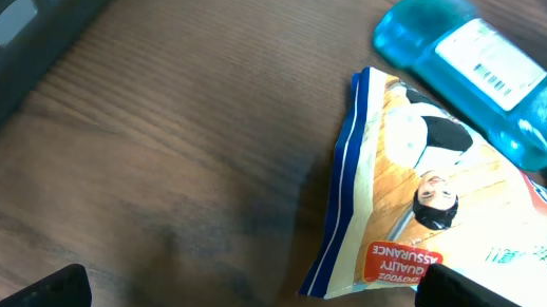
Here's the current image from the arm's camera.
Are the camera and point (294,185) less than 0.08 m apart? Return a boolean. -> False
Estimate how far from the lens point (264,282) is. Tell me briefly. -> 0.166 m.
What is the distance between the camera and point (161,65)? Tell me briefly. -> I'd estimate 0.207 m.
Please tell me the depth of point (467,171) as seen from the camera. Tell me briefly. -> Approximately 0.160 m.
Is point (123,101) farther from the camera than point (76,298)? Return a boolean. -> True
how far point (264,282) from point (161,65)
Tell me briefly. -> I get 0.140 m.
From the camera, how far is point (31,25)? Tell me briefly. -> Its depth is about 0.166 m.
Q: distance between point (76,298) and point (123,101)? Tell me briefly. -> 0.130 m or so.
